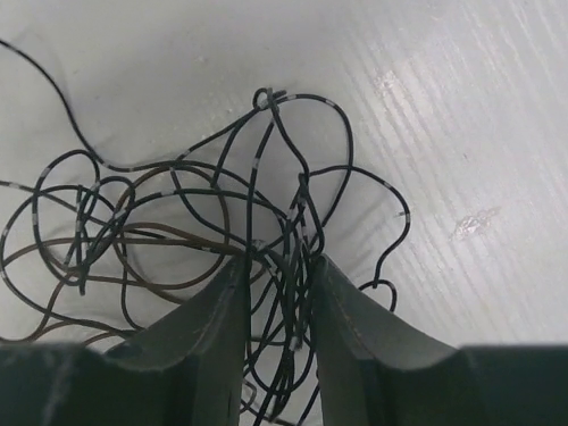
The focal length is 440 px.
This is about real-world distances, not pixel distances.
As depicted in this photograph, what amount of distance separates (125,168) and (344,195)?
0.250 ft

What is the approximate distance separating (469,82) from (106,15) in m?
0.119

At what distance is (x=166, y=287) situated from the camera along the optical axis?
162mm

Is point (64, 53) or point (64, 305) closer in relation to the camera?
point (64, 53)

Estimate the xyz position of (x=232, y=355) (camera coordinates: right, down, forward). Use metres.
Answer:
(-0.012, 0.032, 0.099)

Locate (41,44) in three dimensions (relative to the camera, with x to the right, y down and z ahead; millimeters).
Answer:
(-81, -56, 147)

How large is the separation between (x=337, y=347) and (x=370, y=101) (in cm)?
8.8

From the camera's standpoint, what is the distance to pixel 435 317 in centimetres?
15.7

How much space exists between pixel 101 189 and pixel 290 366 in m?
0.093

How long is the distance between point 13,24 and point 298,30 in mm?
95

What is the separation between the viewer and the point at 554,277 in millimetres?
150

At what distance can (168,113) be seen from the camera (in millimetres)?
148

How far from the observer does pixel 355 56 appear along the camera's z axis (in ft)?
0.459

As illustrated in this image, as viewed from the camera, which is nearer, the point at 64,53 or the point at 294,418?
the point at 64,53

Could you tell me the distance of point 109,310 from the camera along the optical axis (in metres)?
0.166

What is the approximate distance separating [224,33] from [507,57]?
0.293 feet

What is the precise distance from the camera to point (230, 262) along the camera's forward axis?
0.135 metres

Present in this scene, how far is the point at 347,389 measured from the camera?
0.229 feet

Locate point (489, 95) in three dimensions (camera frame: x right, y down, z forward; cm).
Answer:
(6.5, -3.7, 13.9)

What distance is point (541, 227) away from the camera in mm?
147

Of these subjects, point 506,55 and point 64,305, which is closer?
point 506,55
